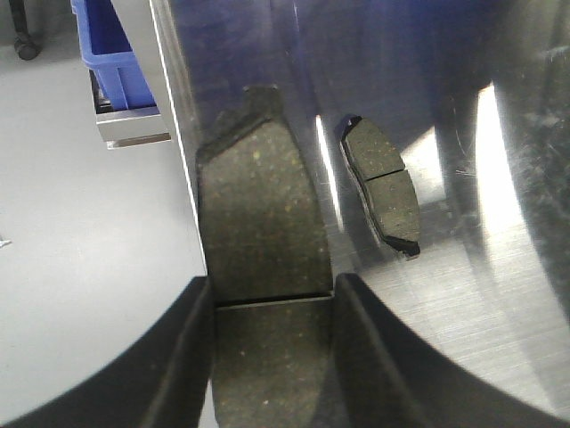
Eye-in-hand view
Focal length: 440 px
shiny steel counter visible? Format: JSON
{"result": true}

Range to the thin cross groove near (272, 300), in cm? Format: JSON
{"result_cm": 13.0}

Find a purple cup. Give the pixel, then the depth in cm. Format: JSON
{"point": null, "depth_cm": null}

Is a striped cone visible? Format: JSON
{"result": false}

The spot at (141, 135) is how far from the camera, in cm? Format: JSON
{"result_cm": 92.1}

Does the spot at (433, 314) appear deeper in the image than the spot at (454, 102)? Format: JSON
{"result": false}

